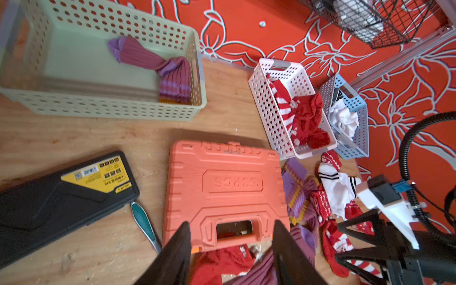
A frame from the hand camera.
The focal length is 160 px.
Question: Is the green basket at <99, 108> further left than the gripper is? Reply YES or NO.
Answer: YES

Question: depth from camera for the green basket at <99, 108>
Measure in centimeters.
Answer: 28.2

